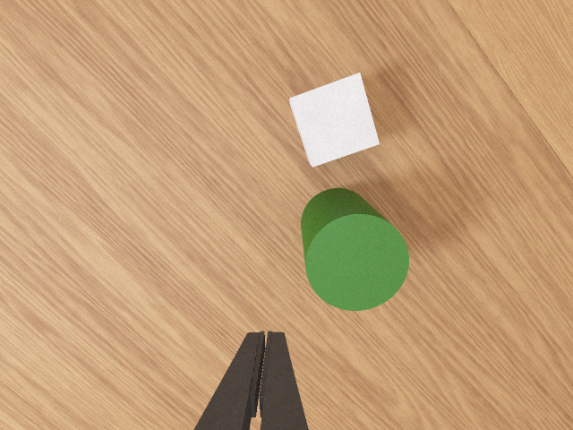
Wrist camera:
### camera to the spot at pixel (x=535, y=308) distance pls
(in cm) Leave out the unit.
28.0

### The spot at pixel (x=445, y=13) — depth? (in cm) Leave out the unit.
22.8

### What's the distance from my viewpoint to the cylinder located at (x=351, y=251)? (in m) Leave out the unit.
0.182

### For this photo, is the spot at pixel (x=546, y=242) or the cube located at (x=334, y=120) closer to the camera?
cube located at (x=334, y=120)

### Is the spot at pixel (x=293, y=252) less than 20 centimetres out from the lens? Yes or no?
No.

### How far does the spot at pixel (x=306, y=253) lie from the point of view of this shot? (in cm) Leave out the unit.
18.3

